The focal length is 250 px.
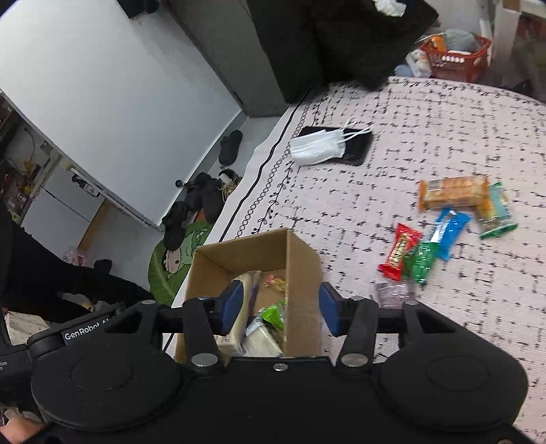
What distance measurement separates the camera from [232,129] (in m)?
1.512

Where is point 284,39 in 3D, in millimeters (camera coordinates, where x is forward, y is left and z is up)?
(410, -9, 368)

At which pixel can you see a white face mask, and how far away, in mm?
[319,146], 402 mm

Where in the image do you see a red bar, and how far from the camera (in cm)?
(399, 251), 28.1 cm

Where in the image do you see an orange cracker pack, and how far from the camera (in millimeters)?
(452, 192), 257 millimeters

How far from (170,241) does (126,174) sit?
0.416 meters

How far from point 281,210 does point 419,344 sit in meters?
0.372

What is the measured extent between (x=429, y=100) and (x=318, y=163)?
0.251 meters

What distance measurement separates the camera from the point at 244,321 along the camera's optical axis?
12.27 inches

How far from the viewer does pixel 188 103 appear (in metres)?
1.245

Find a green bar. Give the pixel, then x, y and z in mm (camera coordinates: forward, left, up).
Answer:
(423, 261), at (239, -153, -39)

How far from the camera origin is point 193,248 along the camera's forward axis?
116.1 cm

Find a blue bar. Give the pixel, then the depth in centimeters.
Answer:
[448, 232], 25.3 centimeters

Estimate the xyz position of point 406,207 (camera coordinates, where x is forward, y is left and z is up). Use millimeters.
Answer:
(315, -171, 24)

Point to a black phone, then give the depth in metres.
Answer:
(358,146), 0.396 metres

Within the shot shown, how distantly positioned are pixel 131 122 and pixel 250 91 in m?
0.701

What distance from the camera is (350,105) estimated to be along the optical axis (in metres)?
0.460

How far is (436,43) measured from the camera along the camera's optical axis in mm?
370

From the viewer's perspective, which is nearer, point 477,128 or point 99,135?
point 477,128

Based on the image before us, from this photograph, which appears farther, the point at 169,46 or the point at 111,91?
the point at 169,46

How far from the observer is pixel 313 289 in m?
0.288

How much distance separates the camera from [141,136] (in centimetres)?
109.5

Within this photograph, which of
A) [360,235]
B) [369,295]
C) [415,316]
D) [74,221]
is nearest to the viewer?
[415,316]
